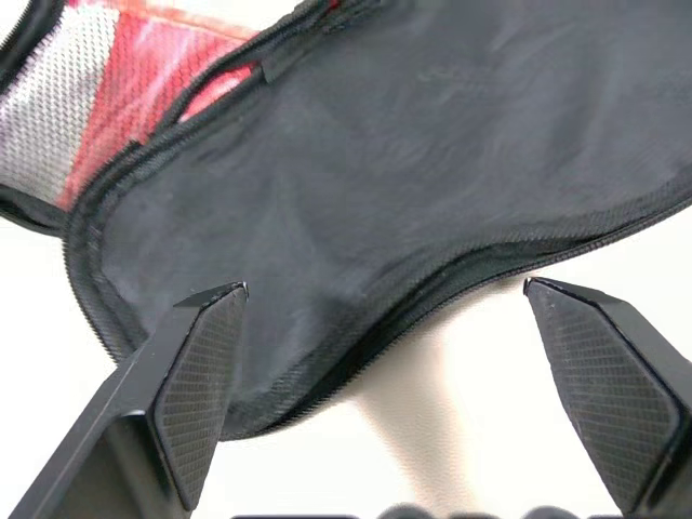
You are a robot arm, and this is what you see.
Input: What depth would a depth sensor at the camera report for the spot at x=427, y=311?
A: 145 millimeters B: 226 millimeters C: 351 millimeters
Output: A
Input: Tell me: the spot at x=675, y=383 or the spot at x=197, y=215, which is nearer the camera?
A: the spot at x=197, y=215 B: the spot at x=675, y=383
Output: B
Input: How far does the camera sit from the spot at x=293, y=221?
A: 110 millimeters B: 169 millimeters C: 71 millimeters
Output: B
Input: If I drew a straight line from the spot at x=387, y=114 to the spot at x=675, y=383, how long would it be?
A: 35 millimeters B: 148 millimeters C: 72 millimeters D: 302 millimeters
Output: B
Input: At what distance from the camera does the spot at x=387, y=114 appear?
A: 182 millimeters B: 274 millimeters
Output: A
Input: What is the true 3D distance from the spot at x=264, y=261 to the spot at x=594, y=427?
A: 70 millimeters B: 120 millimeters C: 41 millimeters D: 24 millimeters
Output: B
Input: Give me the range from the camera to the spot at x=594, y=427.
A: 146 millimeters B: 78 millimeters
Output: B
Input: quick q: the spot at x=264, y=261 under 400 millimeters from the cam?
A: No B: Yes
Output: B
